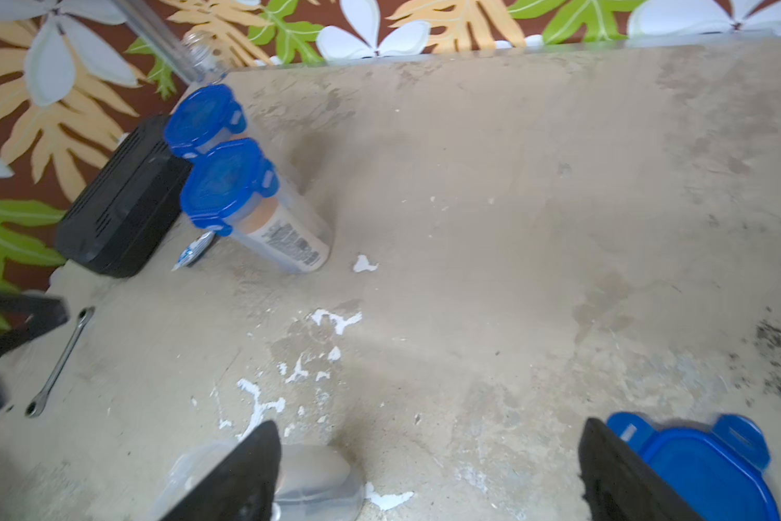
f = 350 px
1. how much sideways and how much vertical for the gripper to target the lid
19.7 cm to the right, 16.0 cm down
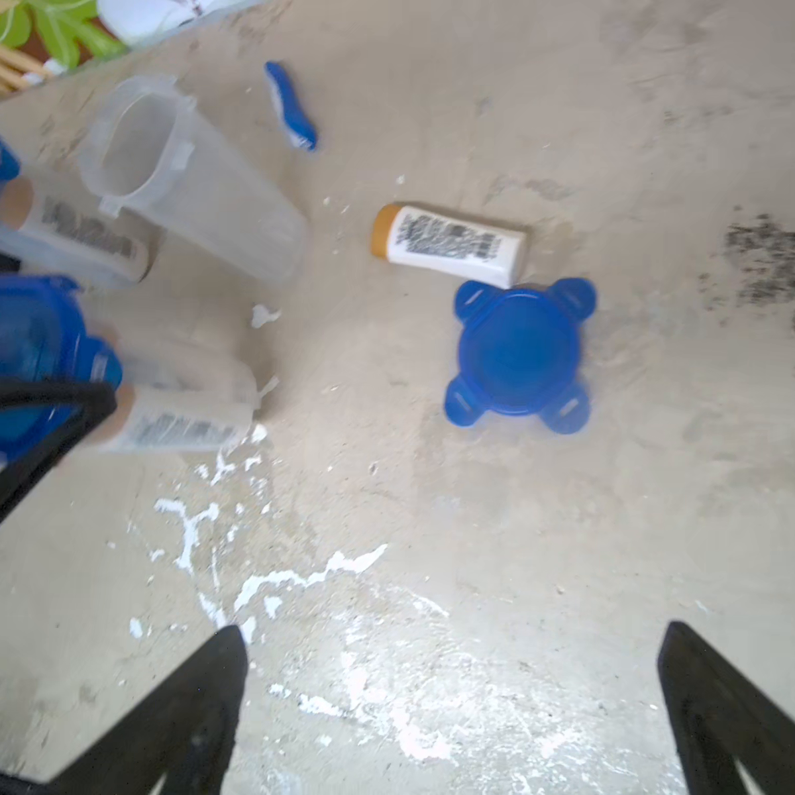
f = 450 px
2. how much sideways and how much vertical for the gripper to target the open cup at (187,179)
16.2 cm to the left, 7.6 cm up
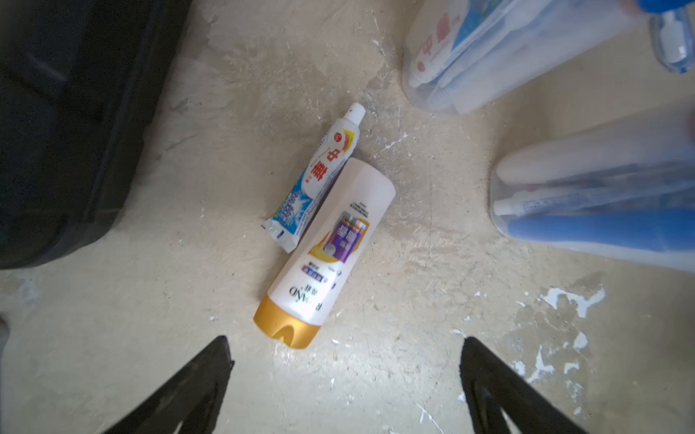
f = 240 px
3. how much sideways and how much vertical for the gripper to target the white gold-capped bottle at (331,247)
0.9 cm to the left, 0.1 cm up
